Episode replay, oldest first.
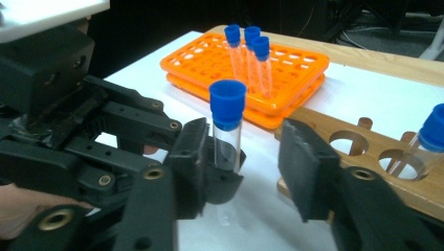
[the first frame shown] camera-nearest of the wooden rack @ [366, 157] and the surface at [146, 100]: wooden rack @ [366, 157]
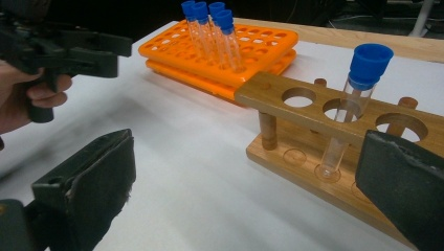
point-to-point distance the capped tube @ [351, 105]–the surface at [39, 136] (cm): 42.5
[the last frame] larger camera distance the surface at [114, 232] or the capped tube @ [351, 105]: surface at [114, 232]
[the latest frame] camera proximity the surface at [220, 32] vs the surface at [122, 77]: surface at [220, 32]
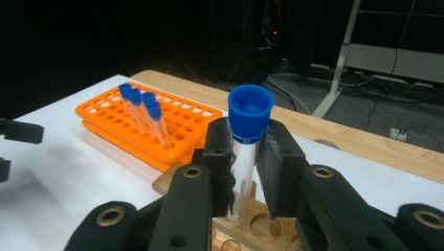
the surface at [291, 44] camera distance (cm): 186.3
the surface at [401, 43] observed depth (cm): 151.2
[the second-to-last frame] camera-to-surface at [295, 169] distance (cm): 19.7
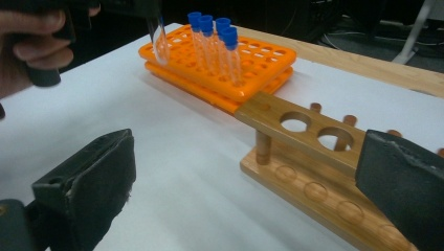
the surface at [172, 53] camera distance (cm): 36.4
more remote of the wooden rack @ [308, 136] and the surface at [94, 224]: wooden rack @ [308, 136]
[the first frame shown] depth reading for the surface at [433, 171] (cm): 12.1
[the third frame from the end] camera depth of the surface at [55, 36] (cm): 25.1
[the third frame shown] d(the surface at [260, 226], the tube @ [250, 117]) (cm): 13.0
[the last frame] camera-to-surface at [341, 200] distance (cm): 19.1
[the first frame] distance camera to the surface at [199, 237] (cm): 20.6
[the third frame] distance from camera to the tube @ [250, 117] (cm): 6.8
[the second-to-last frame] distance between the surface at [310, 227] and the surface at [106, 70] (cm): 137.9
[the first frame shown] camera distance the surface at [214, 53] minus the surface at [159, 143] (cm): 21.9
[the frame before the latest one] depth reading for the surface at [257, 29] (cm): 185.8
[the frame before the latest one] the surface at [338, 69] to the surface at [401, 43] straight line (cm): 45.9
